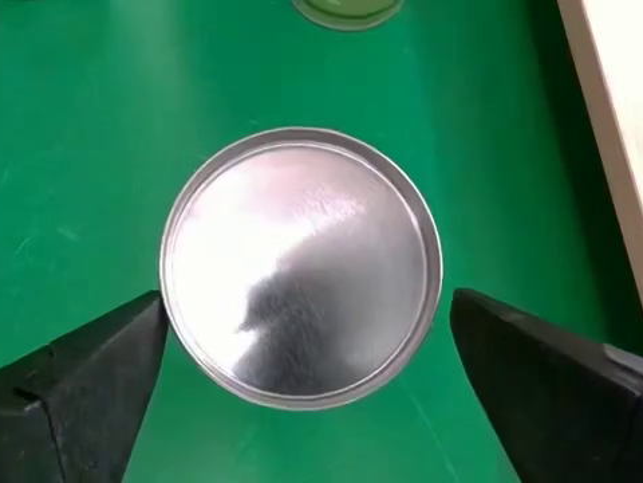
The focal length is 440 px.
The camera is separated from the spot at (464,176) by 22.3 centimetres.
The distance from the spot at (154,409) to the spot at (378,42) is 21.2 centimetres.
Straight-line distance, the spot at (64,125) to the spot at (7,205): 4.8 centimetres.
The direct distance between the spot at (344,74) and the spot at (464,176) works out to 8.0 centimetres.
From the viewpoint of this photo, the spot at (344,74) is 22.7 centimetres away.
